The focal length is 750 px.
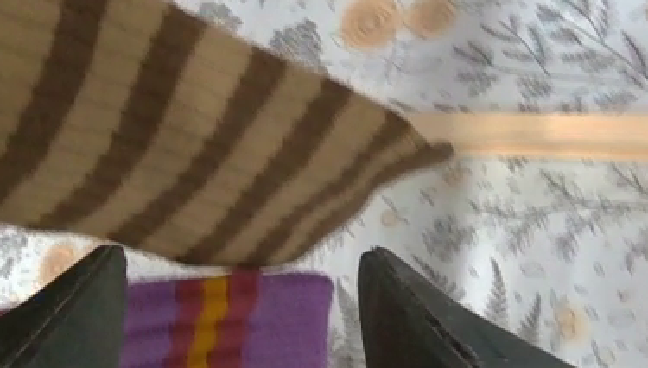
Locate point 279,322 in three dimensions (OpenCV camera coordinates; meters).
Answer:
(-0.016, 0.047, 0.256)

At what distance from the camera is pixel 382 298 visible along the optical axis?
127mm

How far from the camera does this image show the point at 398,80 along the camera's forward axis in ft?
1.467

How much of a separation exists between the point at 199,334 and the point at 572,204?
0.225 meters

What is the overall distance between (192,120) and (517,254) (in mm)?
235

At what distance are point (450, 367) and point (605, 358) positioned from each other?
11.65 inches

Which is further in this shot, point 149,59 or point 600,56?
point 600,56

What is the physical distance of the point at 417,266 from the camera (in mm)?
410

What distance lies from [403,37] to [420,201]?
0.103 m

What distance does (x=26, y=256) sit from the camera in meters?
0.565

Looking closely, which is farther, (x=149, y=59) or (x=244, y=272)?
(x=244, y=272)

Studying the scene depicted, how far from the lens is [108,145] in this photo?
187 mm

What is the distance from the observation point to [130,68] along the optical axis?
179 millimetres

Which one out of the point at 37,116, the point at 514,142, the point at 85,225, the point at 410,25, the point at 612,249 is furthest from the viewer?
the point at 410,25

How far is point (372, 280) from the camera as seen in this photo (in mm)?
138

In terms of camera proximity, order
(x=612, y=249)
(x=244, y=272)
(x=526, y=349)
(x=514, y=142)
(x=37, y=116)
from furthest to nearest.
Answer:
(x=514, y=142) → (x=612, y=249) → (x=244, y=272) → (x=37, y=116) → (x=526, y=349)

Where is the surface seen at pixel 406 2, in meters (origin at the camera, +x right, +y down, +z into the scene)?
(0.049, -0.110, 0.459)

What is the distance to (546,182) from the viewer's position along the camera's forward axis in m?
0.389

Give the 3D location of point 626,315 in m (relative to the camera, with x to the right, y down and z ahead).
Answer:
(0.136, 0.060, 0.356)

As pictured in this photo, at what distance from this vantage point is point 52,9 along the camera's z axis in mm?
161

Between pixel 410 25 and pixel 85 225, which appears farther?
pixel 410 25

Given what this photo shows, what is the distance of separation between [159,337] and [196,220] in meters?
0.036

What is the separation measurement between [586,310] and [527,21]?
0.157 meters
